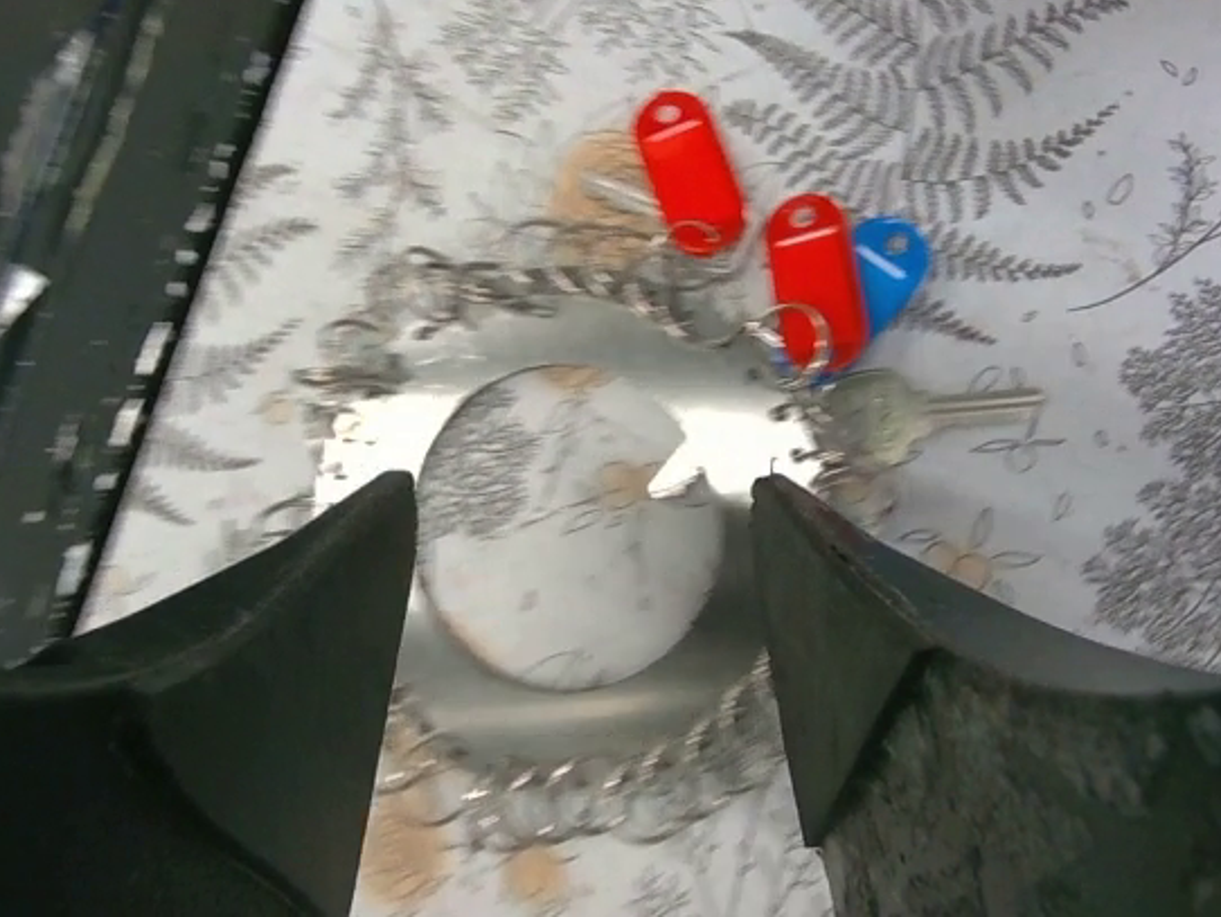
Prompt: To crop this photo so the red key near (690, 172) stays in but the silver key near (879, 411) is cut off, which side should I trim from, left or right? Return JSON.
Response: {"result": "right"}

Prompt: If this image had been mistakenly mirrored left-to-right, on which side of the red key near (690, 172) would the silver key near (879, 411) appear, left or right? Return JSON.
Response: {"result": "left"}

